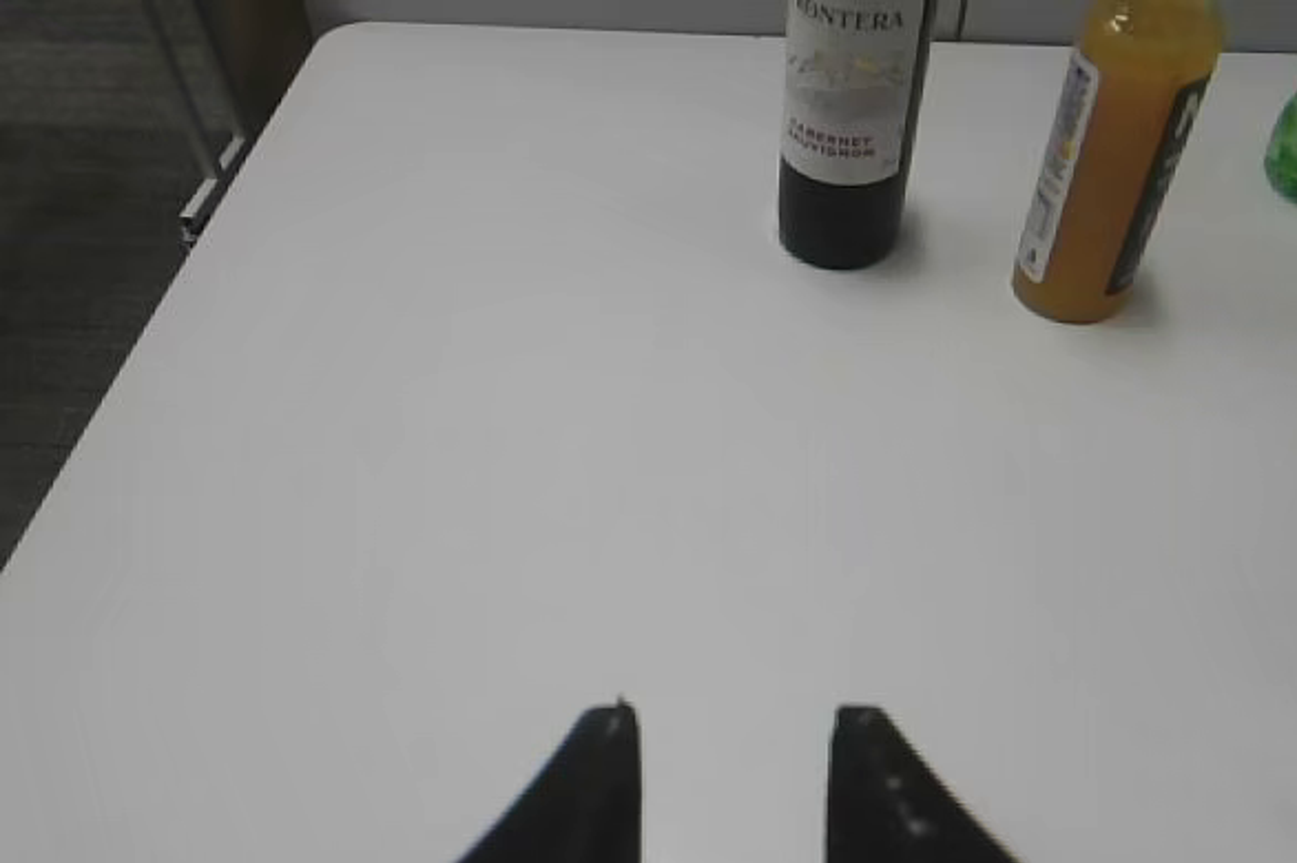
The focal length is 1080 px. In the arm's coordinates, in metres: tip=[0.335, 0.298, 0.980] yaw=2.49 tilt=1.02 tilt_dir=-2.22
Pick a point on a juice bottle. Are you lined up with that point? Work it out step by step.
Juice bottle: pixel (1147, 54)
Where the gripper would land, going straight down: below the image
Offset right in the image ≈ 0.146 m
Offset up in the image ≈ 0.311 m
Image right, in the arm's axes = (cos(yaw), sin(yaw)) = (cos(2.49), sin(2.49)) = (-0.795, 0.606)
Image up, in the arm's axes = (-sin(yaw), cos(yaw)) = (-0.606, -0.795)
Move = offset right · image right + offset up · image up = 0.146 · (-0.795, 0.606) + 0.311 · (-0.606, -0.795) = (-0.305, -0.159) m
Goal = tip + move = (0.335, 0.298) + (-0.305, -0.159) = (0.030, 0.139) m
Length of the move = √((-0.305)² + (-0.159)²) = 0.344 m
Lined up (within 0.02 m)? 0.344 ≥ 0.02, so no
